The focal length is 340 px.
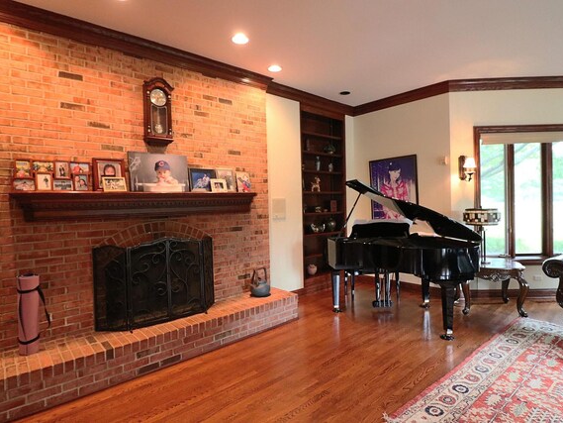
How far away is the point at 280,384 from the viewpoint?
2.60 meters

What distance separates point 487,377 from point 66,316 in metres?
3.44

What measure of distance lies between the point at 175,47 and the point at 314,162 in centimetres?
277

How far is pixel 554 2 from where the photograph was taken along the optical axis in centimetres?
276

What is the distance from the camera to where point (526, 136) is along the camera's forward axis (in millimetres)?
4579

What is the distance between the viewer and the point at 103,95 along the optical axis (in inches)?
122

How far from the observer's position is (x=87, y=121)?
3.01 meters

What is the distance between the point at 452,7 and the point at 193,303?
3.57 metres

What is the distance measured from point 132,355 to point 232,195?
1792mm

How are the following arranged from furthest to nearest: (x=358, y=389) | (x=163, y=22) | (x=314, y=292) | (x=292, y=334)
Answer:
(x=314, y=292) > (x=292, y=334) > (x=163, y=22) > (x=358, y=389)

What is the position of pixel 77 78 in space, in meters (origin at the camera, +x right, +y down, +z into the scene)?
(-1.77, -1.15, 2.96)

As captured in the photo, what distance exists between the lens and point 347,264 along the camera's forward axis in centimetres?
399

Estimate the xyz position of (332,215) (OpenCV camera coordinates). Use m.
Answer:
(0.88, 0.07, 5.77)

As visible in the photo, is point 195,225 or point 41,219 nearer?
point 41,219

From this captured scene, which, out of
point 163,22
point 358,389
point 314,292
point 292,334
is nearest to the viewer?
point 358,389

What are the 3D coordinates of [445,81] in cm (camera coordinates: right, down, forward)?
(224, -176, 460)

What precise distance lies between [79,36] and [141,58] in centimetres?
54

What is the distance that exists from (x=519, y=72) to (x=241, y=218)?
13.2 ft

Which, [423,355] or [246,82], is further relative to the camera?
[246,82]

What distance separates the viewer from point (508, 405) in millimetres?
2270

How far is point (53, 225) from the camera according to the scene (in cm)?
282

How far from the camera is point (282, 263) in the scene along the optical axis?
4711 mm

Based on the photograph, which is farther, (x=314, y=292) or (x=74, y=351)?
(x=314, y=292)
